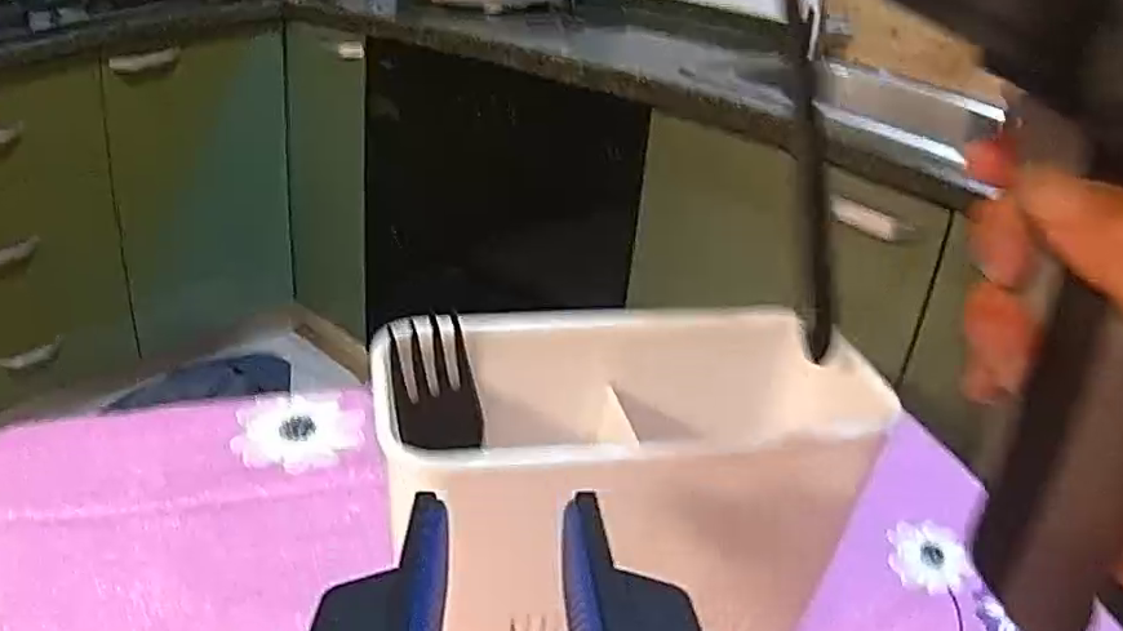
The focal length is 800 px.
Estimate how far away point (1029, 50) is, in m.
0.106
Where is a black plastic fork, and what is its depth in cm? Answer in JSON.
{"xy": [434, 394], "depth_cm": 23.2}
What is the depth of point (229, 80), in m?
1.463
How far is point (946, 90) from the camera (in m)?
1.107
